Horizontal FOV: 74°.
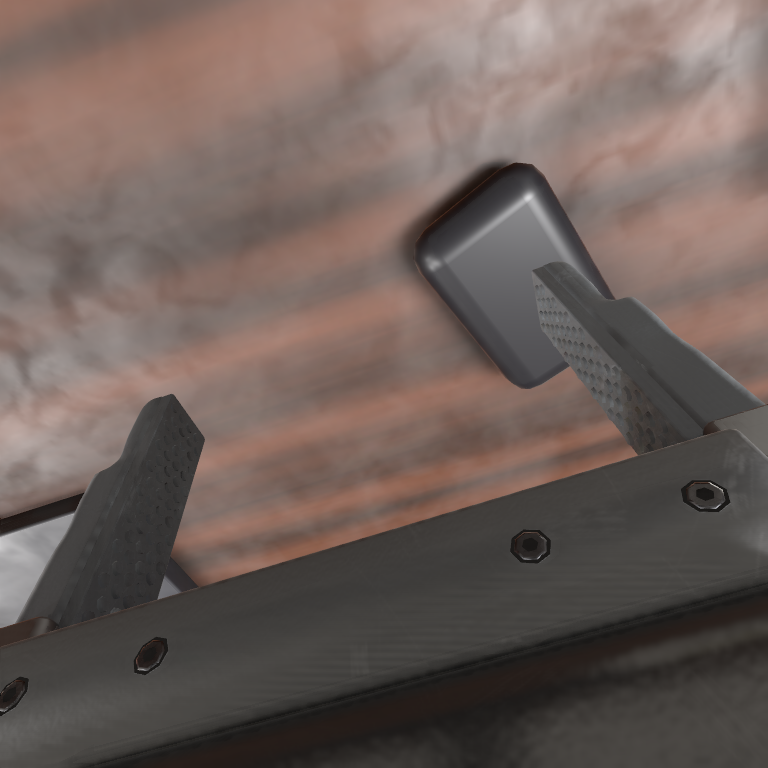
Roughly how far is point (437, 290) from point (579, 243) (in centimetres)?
7.1

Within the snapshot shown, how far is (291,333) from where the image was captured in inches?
11.17

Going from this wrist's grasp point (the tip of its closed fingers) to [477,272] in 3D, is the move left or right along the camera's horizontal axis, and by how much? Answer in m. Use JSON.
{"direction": "right", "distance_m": 0.053}

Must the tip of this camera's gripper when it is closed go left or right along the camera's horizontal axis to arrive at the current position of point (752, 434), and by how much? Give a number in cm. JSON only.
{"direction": "right", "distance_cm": 6.4}

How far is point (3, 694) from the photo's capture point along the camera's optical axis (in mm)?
68

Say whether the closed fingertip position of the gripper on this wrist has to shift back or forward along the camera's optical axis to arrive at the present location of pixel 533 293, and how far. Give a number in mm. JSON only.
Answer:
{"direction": "forward", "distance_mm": 96}

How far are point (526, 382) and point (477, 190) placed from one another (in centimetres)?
10.7

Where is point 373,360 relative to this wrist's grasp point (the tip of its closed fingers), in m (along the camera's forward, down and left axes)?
(0.144, -0.006, -0.002)

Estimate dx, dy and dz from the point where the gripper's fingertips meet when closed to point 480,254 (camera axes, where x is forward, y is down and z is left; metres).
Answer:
(0.083, -0.053, -0.053)

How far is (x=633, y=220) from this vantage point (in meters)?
0.266

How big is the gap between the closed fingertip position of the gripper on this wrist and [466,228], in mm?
110

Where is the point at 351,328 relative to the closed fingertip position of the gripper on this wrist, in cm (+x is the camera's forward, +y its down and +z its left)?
(13.1, -2.4, 1.0)

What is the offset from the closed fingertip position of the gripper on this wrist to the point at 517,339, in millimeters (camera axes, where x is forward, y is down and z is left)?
(110, -16, -78)

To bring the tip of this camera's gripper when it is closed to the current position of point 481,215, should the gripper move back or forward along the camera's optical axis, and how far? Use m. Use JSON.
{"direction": "forward", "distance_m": 0.075}

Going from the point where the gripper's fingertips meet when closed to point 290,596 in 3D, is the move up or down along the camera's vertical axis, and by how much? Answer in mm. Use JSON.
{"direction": "down", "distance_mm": 35}

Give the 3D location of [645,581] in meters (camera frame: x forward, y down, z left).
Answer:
(0.053, 0.021, -0.027)

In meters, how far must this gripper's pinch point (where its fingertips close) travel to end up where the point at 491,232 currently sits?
0.114

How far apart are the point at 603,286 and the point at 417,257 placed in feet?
0.318

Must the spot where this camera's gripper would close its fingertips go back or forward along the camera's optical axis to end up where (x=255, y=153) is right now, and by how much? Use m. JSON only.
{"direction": "forward", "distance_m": 0.077}

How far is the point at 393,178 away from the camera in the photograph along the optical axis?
0.243 m
